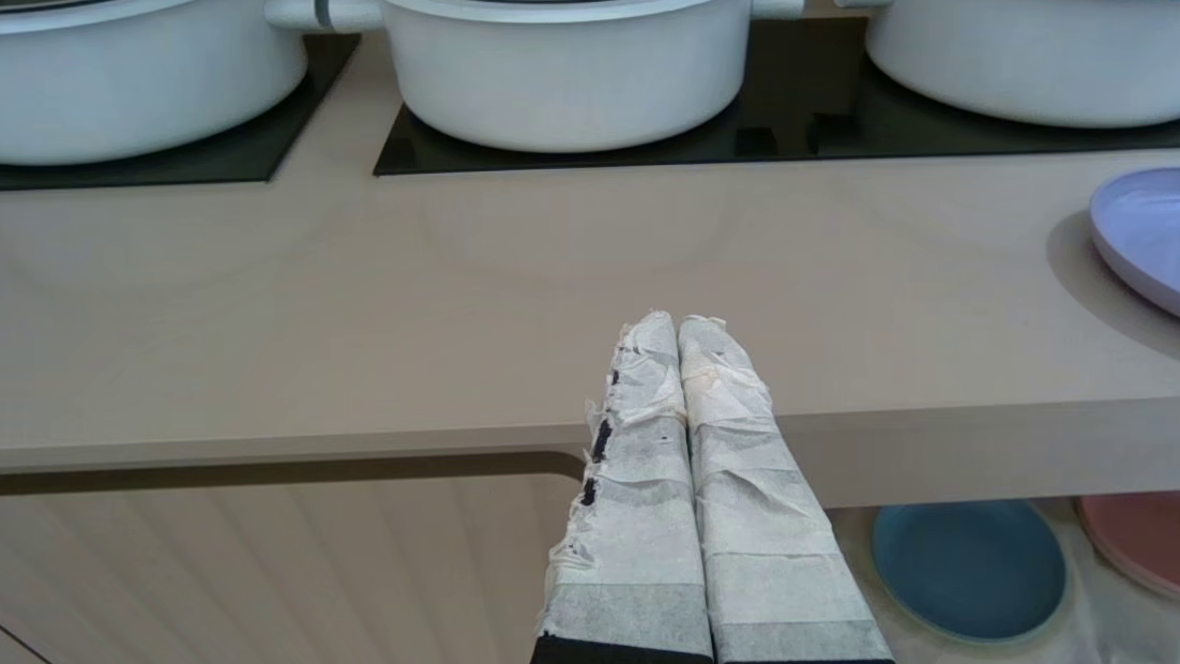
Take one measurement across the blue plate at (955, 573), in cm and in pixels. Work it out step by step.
True span ≈ 18.7 cm
Opposite edges: (881, 577), (1065, 568)
Apparent span = √((1065 − 881)² + (577 − 568)²) = 184 px
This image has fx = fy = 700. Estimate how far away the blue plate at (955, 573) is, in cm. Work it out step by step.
Depth = focal length × true span / apparent span = 700 × 18.7 / 184 = 71.1 cm
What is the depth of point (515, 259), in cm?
46.3
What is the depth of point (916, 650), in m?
0.700
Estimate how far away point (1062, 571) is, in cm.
71.7
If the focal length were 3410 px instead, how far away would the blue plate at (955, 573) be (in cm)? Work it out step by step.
Depth = focal length × true span / apparent span = 3410 × 18.7 / 184 = 346.6 cm
